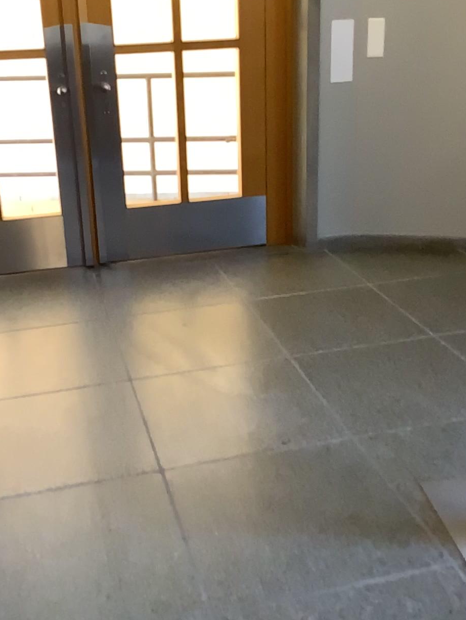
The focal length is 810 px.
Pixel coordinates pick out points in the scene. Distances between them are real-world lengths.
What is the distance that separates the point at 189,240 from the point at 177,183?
355mm

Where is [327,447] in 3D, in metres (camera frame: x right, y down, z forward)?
(0.33, 0.47, 2.85)

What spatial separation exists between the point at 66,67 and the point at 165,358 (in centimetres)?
175

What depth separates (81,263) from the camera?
15.1 ft

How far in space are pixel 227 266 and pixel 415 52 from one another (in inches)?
62.1

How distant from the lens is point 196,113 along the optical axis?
4.51 metres

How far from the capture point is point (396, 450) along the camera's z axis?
2817mm

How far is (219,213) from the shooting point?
476cm

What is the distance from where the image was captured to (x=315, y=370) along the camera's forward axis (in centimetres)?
339

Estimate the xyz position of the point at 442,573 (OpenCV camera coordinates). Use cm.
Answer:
(57, 71, 226)

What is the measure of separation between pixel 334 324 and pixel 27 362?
4.58ft

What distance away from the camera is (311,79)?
4527mm

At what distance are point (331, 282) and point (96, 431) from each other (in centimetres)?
176

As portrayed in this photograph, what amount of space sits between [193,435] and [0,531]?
0.76 meters

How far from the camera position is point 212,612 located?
2.14m

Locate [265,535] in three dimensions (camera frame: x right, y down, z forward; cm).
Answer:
(10, 66, 242)

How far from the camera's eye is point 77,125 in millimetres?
4342

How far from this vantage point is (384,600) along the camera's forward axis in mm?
2173
